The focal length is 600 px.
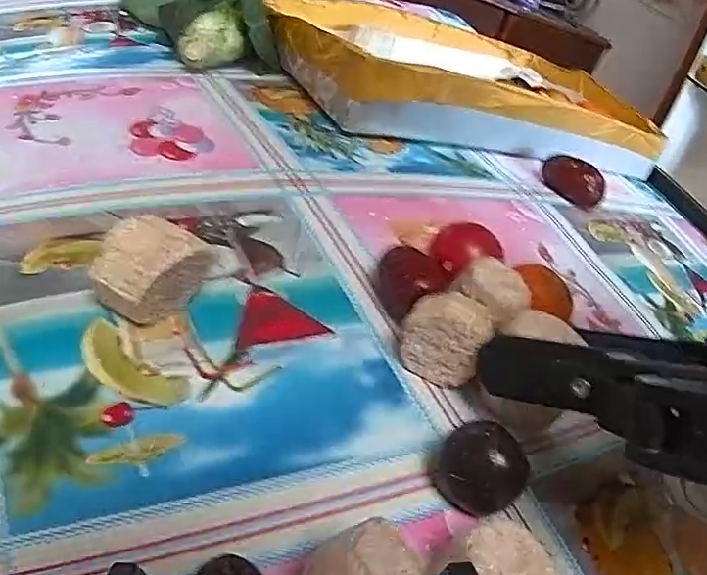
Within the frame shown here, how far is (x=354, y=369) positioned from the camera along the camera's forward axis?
0.622ft

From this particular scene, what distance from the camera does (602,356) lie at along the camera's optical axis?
0.480 feet

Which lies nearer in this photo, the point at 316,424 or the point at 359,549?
the point at 359,549

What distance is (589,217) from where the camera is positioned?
34.9 cm

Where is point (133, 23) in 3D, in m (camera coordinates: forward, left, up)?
(0.412, 0.159, 0.211)

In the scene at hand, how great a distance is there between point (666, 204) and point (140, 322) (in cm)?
42.1

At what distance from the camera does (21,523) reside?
11.8 centimetres

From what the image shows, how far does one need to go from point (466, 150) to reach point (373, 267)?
0.171 m

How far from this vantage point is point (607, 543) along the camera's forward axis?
0.537 ft

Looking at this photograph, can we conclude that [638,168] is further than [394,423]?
Yes

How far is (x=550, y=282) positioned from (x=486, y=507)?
98 millimetres

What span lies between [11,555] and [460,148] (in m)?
0.330

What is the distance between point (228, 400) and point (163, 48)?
1.045 ft

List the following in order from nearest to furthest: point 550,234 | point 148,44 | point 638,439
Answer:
point 638,439 → point 550,234 → point 148,44

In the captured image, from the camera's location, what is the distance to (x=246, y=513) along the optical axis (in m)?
0.139

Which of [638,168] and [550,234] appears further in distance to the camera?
[638,168]

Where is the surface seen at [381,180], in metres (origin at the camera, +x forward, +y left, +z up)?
(0.295, -0.014, 0.053)

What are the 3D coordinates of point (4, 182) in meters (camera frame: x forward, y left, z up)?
(0.220, 0.142, 0.051)

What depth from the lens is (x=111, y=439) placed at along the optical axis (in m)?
0.144

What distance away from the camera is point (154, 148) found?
0.266 m

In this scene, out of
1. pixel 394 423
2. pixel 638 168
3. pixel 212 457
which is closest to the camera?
pixel 212 457

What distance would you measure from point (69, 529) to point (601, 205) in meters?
0.359

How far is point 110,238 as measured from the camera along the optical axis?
0.552ft
